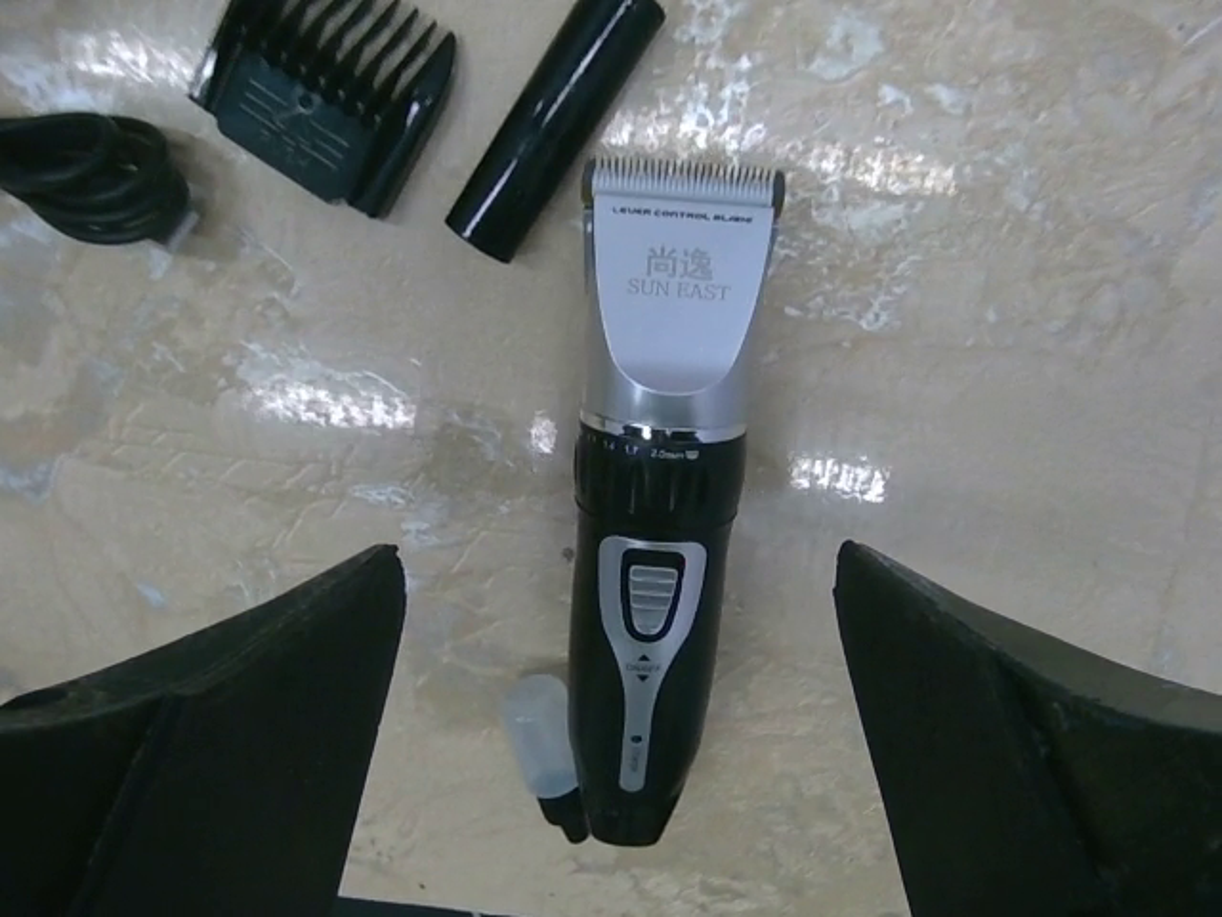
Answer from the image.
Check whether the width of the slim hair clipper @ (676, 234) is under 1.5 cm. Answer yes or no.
No.

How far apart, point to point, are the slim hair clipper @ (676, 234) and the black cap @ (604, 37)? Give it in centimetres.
5 cm.

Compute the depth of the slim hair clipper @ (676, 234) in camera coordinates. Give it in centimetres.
16 cm.

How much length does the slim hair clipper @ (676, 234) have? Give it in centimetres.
17 cm.

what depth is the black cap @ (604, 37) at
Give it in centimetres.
16 cm.

